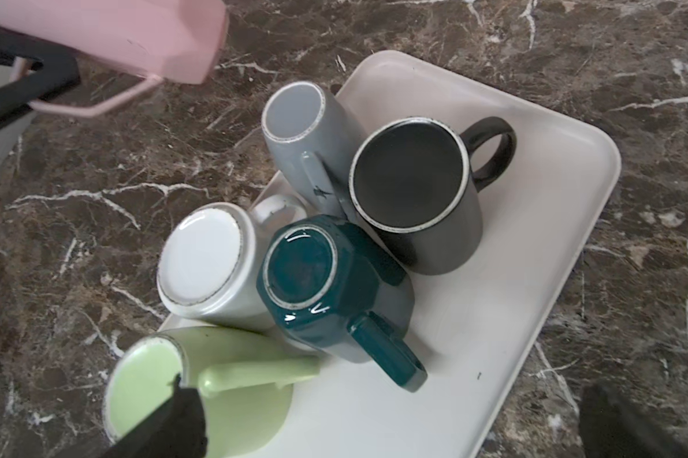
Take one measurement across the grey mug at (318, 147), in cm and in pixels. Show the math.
Actual span ≈ 6.9 cm
Edges: (287, 179), (351, 116)
Span in pixels = √((351 − 287)² + (179 − 116)²) = 90 px
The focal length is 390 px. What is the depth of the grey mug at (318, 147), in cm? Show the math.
Distance from the camera = focal length × actual span ÷ span in pixels = 390 × 6.9 ÷ 90 = 29.9 cm
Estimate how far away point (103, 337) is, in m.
0.379
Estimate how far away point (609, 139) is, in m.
0.309
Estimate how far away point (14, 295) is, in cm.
43.1
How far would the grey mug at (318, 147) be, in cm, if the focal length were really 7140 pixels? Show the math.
Distance from the camera = focal length × actual span ÷ span in pixels = 7140 × 6.9 ÷ 90 = 547.4 cm
